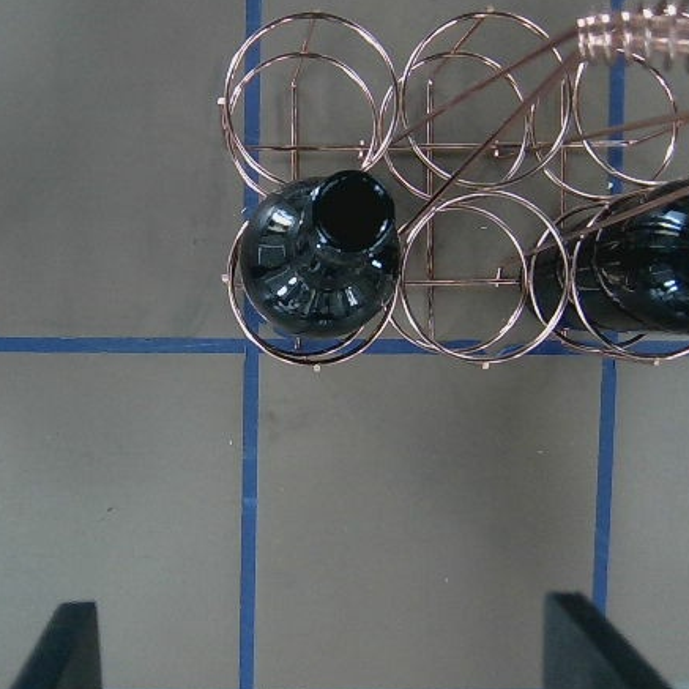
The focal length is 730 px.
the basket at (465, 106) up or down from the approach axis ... Up
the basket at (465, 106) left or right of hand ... Right
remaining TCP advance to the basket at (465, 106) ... 33.1 cm
